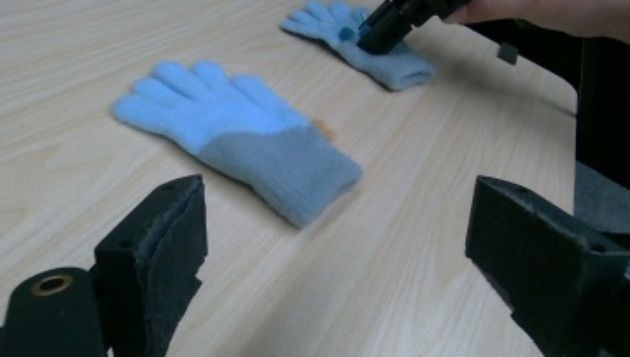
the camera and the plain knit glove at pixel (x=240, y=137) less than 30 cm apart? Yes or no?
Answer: yes
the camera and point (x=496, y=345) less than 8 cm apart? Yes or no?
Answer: no
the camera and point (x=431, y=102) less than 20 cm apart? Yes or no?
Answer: no
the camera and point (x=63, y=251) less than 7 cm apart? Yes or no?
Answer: no
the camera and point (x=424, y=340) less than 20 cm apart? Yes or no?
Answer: yes
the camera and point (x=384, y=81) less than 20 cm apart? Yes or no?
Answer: no
